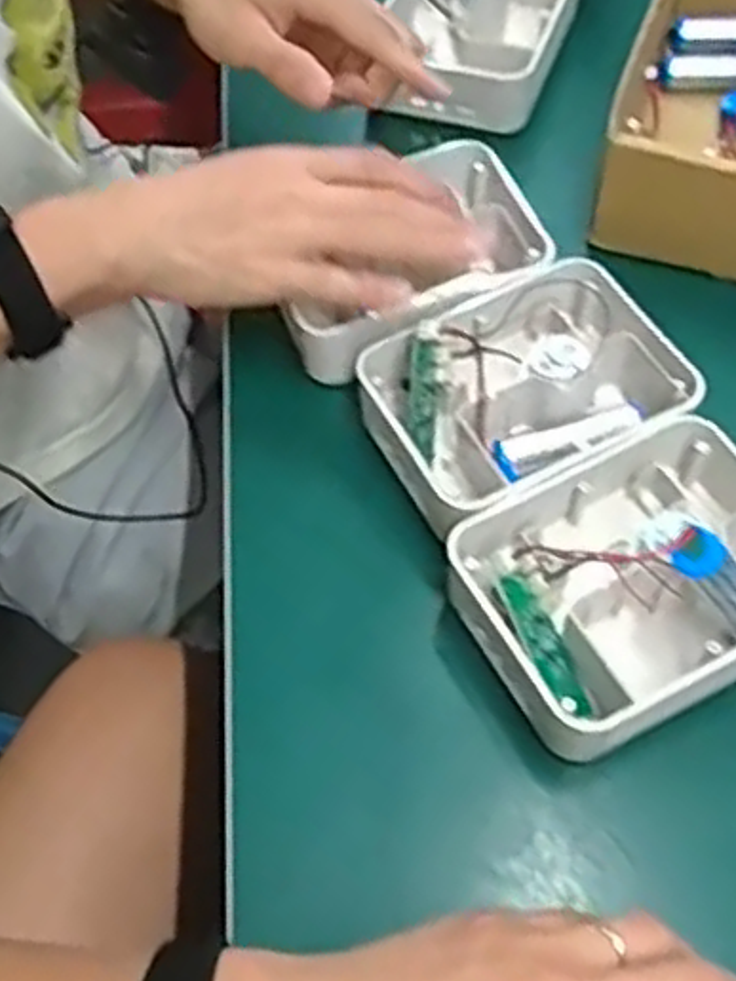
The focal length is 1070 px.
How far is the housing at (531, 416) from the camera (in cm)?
49.3
